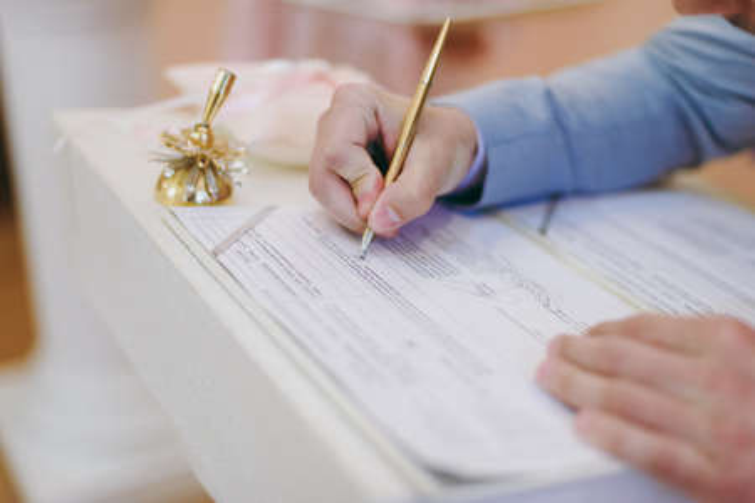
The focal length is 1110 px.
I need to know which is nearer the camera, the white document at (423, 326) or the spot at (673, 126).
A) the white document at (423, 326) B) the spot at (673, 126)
A

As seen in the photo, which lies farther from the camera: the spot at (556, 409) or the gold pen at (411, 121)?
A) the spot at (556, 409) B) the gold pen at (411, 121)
B

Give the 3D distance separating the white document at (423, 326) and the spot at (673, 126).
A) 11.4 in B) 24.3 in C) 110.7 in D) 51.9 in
A

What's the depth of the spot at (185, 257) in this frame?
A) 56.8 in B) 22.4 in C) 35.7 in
B

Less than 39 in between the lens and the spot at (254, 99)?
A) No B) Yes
B

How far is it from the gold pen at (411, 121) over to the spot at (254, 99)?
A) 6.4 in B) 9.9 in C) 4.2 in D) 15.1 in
A

